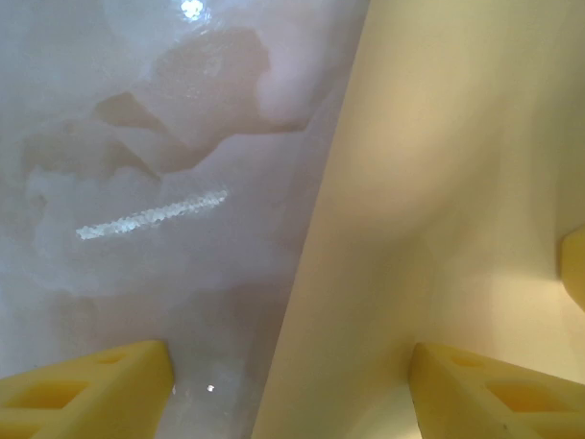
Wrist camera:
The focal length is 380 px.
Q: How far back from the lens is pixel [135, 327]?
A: 9.0 cm
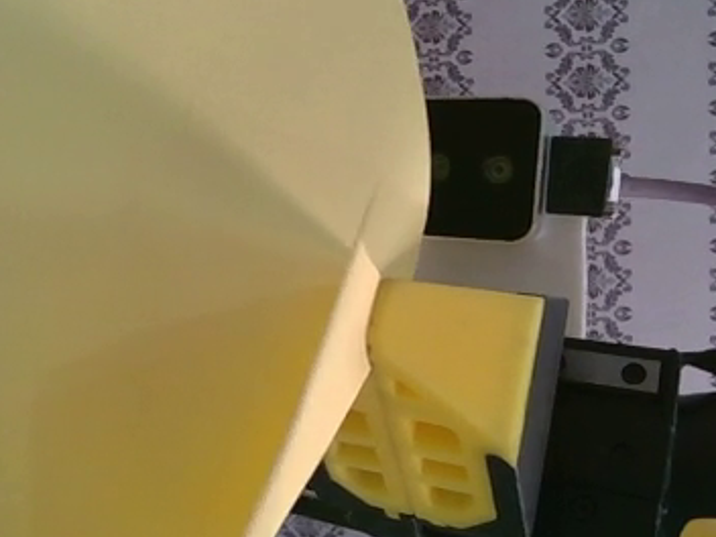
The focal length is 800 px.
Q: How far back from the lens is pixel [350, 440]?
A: 17.0 cm
